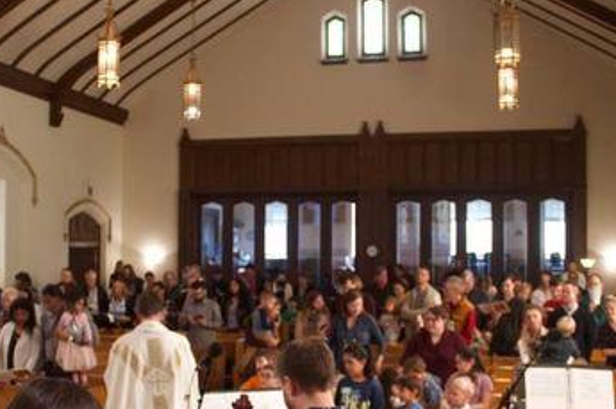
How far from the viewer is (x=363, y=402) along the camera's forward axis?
6.36m

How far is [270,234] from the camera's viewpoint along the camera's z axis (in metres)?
19.2

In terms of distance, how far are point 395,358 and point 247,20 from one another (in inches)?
414

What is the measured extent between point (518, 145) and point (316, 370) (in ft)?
52.0

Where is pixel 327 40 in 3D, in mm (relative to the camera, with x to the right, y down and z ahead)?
(407, -3484, 19048)

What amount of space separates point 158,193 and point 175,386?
13633 mm

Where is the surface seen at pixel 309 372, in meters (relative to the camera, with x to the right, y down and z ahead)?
(0.01, 0.55, 2.89)

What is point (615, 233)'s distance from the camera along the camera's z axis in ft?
57.8

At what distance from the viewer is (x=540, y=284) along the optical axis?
53.9ft

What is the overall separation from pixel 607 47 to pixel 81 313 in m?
12.3

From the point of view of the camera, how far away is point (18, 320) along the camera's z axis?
822 cm

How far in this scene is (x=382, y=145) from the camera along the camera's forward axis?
1857 cm

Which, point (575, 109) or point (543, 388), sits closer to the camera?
point (543, 388)

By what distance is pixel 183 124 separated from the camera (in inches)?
769

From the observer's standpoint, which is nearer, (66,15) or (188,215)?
(66,15)

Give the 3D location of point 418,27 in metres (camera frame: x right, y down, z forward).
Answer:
(2.27, -3.65, 18.65)

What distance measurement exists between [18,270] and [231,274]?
510 centimetres

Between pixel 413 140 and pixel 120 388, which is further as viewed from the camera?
pixel 413 140

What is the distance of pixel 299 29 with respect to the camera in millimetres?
19099

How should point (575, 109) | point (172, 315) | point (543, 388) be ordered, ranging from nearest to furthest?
point (543, 388)
point (172, 315)
point (575, 109)

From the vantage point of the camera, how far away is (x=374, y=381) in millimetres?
6558

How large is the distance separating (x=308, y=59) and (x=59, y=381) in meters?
17.8

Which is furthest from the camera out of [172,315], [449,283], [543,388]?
[172,315]
